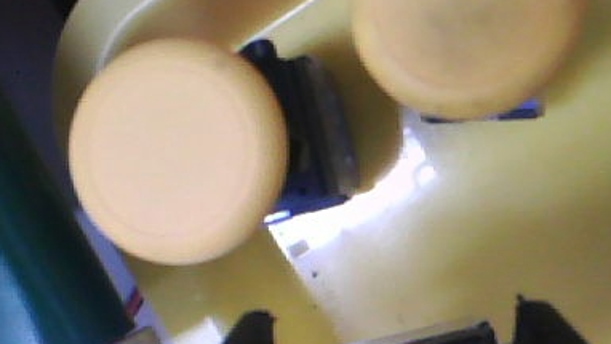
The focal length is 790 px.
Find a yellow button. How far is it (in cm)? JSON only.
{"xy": [179, 140], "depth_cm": 13.4}
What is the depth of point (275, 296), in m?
0.20
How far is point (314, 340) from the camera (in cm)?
20.8
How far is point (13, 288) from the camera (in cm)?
14.9
